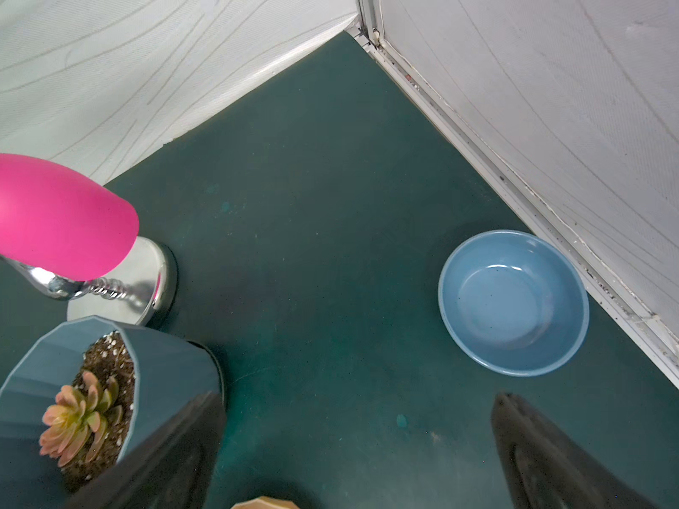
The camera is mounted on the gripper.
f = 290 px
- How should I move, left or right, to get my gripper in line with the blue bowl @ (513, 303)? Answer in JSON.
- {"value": "right"}
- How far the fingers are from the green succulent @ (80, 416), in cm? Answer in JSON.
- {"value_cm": 26.6}
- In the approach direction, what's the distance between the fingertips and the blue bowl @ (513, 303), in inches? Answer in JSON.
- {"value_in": 6.8}
